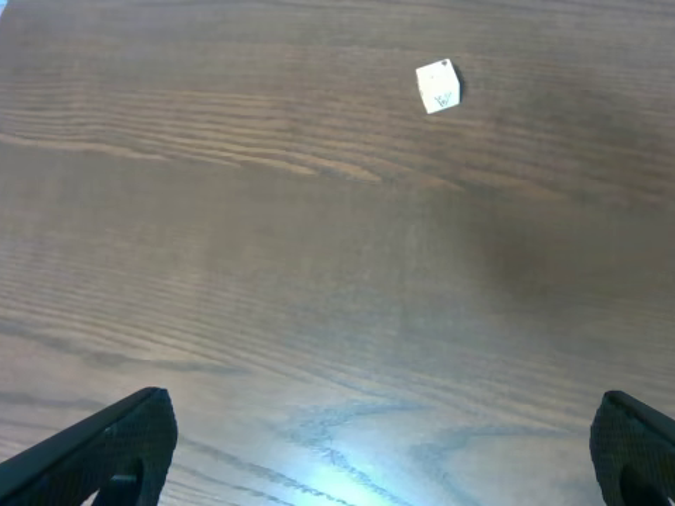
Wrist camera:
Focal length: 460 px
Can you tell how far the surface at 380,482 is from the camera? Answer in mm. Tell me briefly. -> The surface at 380,482 is at a depth of 336 millimeters.
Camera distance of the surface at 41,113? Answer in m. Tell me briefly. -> The surface at 41,113 sits 0.528 meters from the camera.
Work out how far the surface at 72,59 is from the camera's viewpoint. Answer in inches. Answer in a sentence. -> From where the picture was taken, the surface at 72,59 is about 21.4 inches away.
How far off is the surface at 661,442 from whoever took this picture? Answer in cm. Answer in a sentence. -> In this image, the depth of the surface at 661,442 is roughly 6.8 centimeters.
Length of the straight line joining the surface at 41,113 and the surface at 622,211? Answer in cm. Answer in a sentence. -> The direct distance between the surface at 41,113 and the surface at 622,211 works out to 59.3 centimeters.
